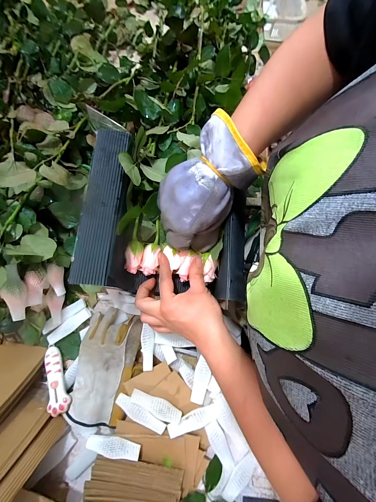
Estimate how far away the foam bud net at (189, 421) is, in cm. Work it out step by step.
Opposite edges: (168, 433), (216, 410)
Real span parallel to the image plane ≈ 9.0 cm
Span in pixels = √((216 − 168)² + (433 − 410)²) = 53 px
Focal length ≈ 220 px
Depth = focal length × real span ÷ span in pixels = 220 × 9.0 ÷ 53 = 37.4 cm
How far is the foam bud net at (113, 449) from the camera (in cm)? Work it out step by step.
Opposite edges: (86, 441), (139, 454)
Real span parallel to the image plane ≈ 8.9 cm
Span in pixels = √((139 − 86)² + (454 − 441)²) = 55 px
Depth = focal length × real span ÷ span in pixels = 220 × 8.9 ÷ 55 = 35.6 cm
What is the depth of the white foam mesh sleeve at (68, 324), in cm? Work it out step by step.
Opposite edges: (48, 343), (89, 310)
Real span parallel to the image plane ≈ 10.1 cm
Span in pixels = √((89 − 48)² + (343 − 310)²) = 53 px
Depth = focal length × real span ÷ span in pixels = 220 × 10.1 ÷ 53 = 41.9 cm
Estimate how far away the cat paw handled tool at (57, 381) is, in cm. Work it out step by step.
Opposite edges: (54, 345), (57, 416)
Real span parallel to the image plane ≈ 12.5 cm
Span in pixels = √((57 − 54)² + (416 − 345)²) = 71 px
Depth = focal length × real span ÷ span in pixels = 220 × 12.5 ÷ 71 = 38.7 cm
